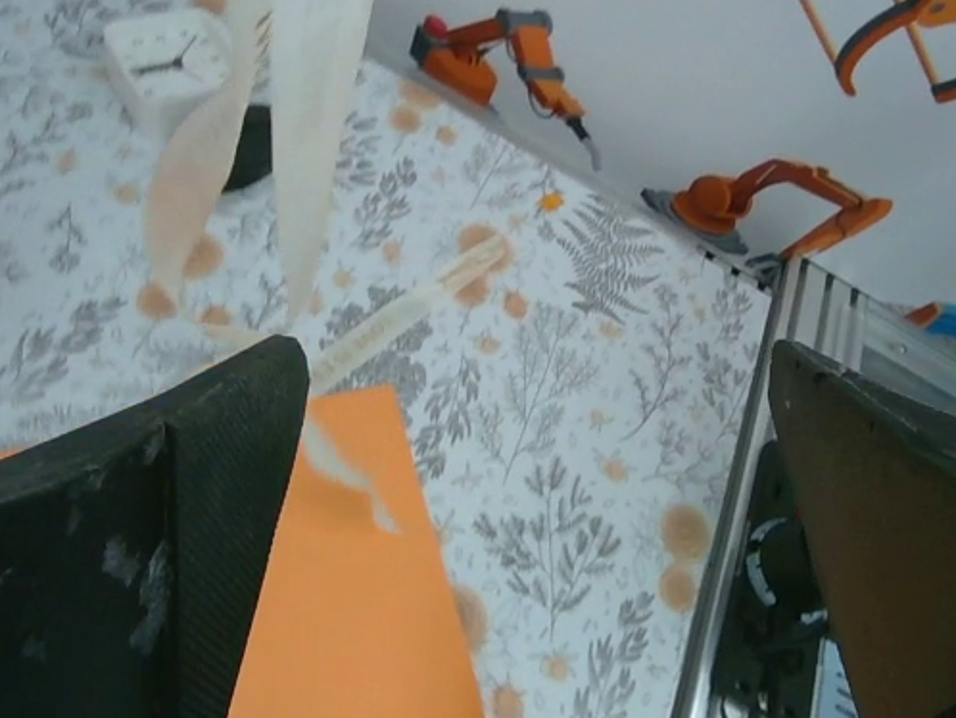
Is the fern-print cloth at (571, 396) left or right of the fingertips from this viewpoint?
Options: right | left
right
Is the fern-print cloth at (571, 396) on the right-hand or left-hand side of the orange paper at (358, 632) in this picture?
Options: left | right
right
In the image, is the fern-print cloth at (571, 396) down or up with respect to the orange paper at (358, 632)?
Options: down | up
up
